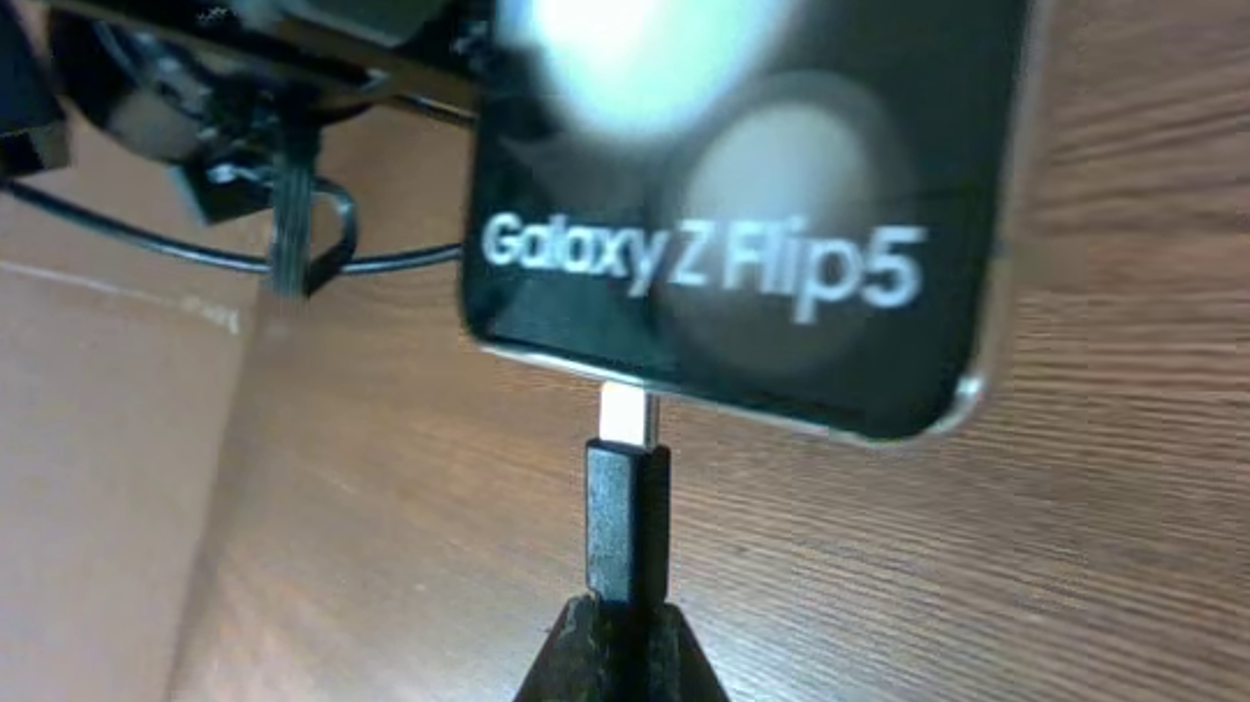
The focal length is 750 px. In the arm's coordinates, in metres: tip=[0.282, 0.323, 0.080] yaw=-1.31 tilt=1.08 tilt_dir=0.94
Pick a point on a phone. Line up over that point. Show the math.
Phone: pixel (760, 105)
Going straight down, the gripper lands at: (983, 631)
Error right in the picture ≈ 0.036 m, after correcting for the viewing angle (in raw pixels, the point is left of the landing spot)
Error up in the picture ≈ 0.051 m
Picture right, in the arm's axes = (cos(yaw), sin(yaw)) = (cos(-1.31), sin(-1.31)) = (0.258, -0.966)
Picture up, in the arm's axes = (-sin(yaw), cos(yaw)) = (0.966, 0.258)
Move = error right × picture right + error up × picture up = 0.036 × (0.258, -0.966) + 0.051 × (0.966, 0.258) = (0.059, -0.022) m
Goal = tip + move = (0.282, 0.323) + (0.059, -0.022) = (0.341, 0.301) m
Length of the move = √(0.059² + (-0.022)²) = 0.063 m
Lined up to begin with (within 0.02 m)? 0.063 ≥ 0.02, so no
